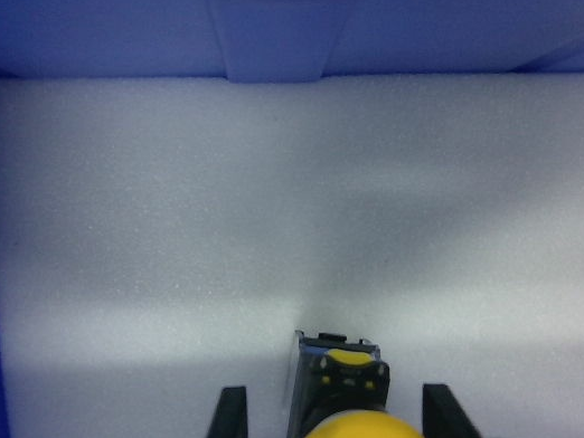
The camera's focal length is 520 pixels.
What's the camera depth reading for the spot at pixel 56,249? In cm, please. 19.3 cm
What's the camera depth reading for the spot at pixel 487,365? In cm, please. 21.1 cm
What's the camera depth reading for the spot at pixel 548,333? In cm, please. 20.9 cm
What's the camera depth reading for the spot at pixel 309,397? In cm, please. 16.5 cm
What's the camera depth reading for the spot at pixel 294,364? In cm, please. 20.1 cm
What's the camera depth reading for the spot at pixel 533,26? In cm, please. 14.7 cm
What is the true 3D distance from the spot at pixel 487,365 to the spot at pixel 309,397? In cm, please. 8.7 cm
